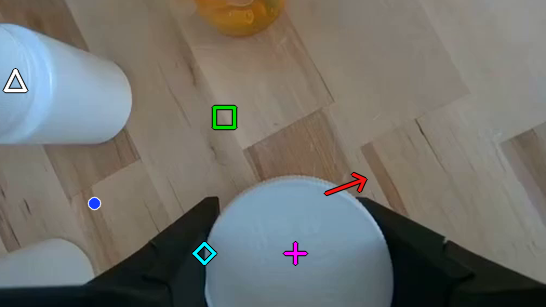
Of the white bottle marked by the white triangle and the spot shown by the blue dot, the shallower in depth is the white bottle marked by the white triangle.
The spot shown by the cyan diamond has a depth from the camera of 8.1 cm.
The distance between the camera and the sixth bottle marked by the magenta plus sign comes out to 8.0 cm.
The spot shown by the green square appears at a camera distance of 15.2 cm.
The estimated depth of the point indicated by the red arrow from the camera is 14.4 cm.
